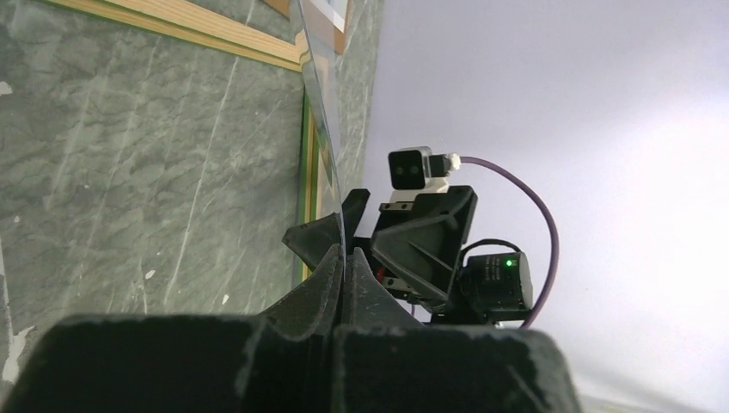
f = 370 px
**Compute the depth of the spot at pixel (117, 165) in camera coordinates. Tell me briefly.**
The camera is 8.8 inches from the spot at pixel (117, 165).

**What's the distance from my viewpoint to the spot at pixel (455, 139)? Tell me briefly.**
The spot at pixel (455, 139) sits about 28.5 inches away.

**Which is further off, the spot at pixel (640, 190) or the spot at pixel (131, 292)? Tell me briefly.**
The farther one is the spot at pixel (640, 190).

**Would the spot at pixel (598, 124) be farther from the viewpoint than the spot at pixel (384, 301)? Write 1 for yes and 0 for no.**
1

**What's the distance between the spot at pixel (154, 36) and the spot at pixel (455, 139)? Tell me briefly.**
Best guess: 22.9 inches.

